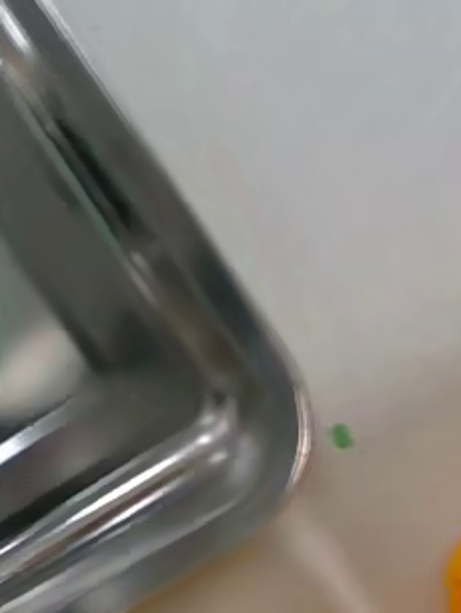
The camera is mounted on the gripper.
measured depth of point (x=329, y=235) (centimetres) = 24.5
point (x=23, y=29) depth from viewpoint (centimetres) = 23.1
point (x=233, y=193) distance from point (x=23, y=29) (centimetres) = 8.0
